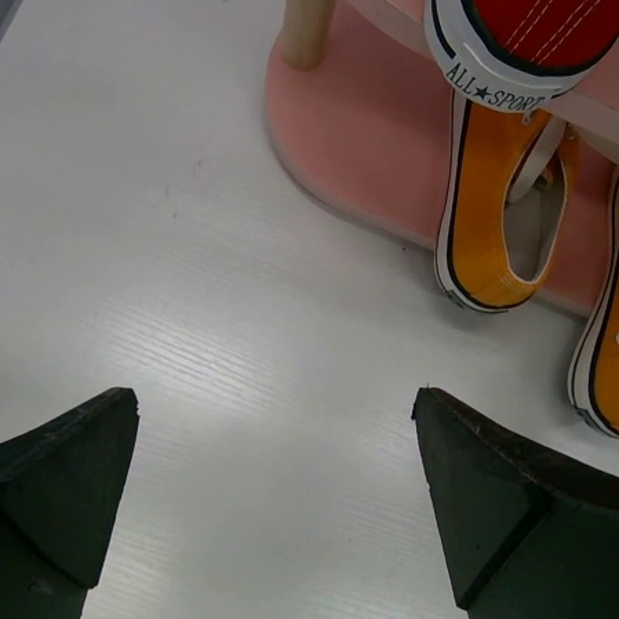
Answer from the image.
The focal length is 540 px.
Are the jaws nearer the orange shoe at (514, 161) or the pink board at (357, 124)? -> The orange shoe is the closer one.
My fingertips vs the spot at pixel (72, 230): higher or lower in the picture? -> In the picture, the fingertips appear lower than the spot at pixel (72, 230).
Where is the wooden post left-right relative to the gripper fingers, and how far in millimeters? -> Looks like 16 mm right.
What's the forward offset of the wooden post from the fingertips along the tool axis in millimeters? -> It's 284 mm.
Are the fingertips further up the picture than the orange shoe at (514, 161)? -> No.
